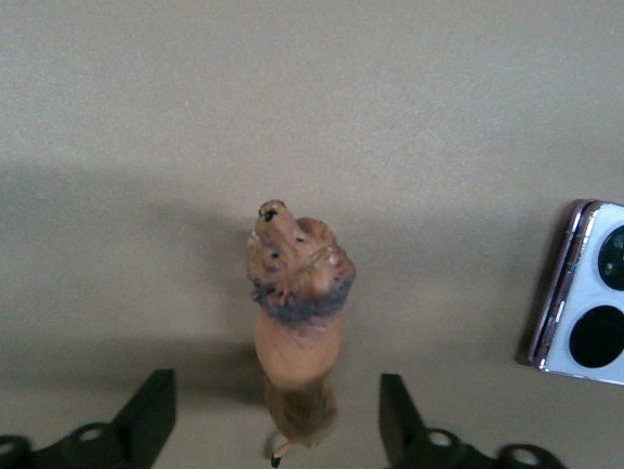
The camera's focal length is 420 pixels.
est. distance the phone at <594, 312> to the point at <291, 193>: 0.152 m
camera-to-phone at <594, 312> distance: 0.197 m
the point at <211, 427> depth value: 0.191 m
the point at <290, 17> depth estimate: 0.171 m
